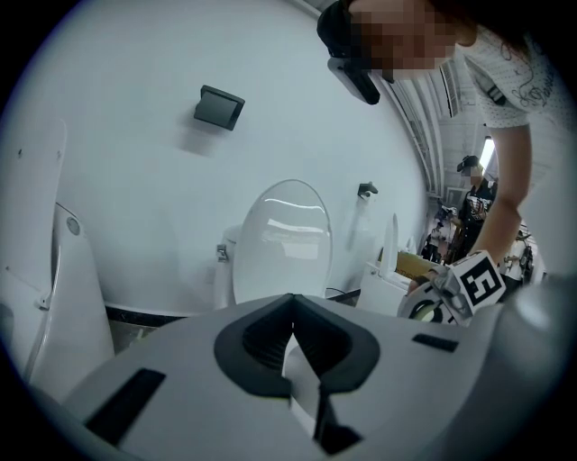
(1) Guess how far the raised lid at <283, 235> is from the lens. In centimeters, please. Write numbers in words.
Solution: Thirty-nine centimetres.
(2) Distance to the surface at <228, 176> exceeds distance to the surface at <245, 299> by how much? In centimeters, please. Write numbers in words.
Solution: Nineteen centimetres.
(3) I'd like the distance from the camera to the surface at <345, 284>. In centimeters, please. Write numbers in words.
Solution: One hundred twenty-three centimetres.
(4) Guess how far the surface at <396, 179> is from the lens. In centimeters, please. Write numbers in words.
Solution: One hundred forty-one centimetres.
